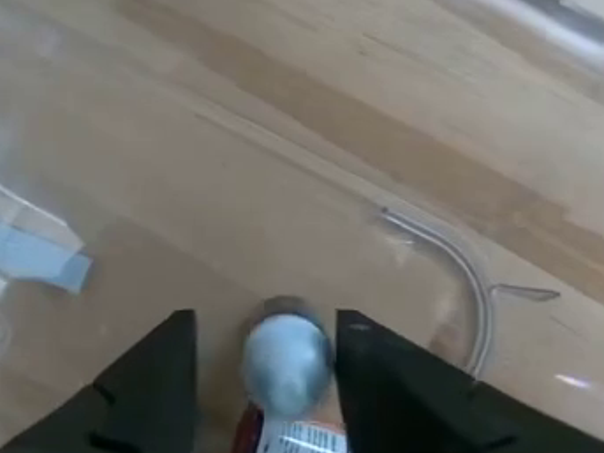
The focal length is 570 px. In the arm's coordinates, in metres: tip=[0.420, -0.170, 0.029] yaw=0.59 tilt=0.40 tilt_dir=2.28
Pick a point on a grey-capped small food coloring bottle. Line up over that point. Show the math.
Grey-capped small food coloring bottle: at (286, 355)
Where the gripper would land: (269, 318)
Offset right in the image ≈ 0.004 m
Offset up in the image ≈ -0.007 m
Image right, in the arm's axes = (cos(yaw), sin(yaw)) = (cos(0.59), sin(0.59)) = (0.831, 0.556)
Image up, in the arm's axes = (-sin(yaw), cos(yaw)) = (-0.556, 0.831)
Move = offset right * image right + offset up * image up = 0.004 * (0.831, 0.556) + (-0.007) * (-0.556, 0.831) = (0.007, -0.004) m
Target = tip + move = (0.420, -0.170) + (0.007, -0.004) = (0.427, -0.174) m
Length of the move = sqrt(0.007^2 + (-0.004)^2) = 0.008 m
Lined up before moving (within 0.02 m)? 0.008 < 0.02, so yes
